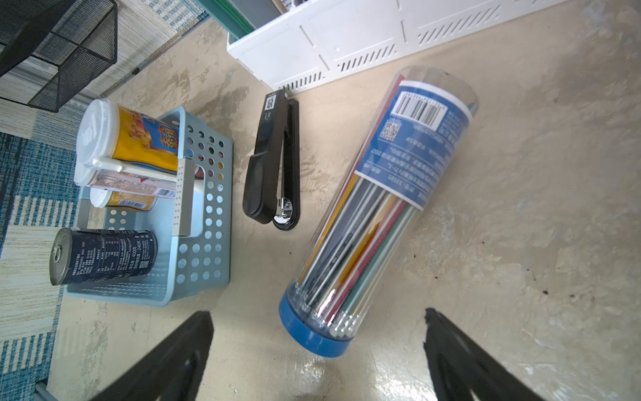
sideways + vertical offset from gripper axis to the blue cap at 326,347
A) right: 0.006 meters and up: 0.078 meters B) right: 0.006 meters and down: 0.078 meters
B
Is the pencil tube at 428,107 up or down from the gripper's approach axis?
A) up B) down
A
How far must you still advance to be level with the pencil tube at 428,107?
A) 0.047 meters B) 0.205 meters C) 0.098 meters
C
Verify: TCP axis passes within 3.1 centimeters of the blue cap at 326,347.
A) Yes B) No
B
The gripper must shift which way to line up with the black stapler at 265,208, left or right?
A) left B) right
A
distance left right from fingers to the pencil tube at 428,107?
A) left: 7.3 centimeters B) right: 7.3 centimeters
B
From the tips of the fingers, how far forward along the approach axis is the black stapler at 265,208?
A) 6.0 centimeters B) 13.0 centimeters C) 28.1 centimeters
B
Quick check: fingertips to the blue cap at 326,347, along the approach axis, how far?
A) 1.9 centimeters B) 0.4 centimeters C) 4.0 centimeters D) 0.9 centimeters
C
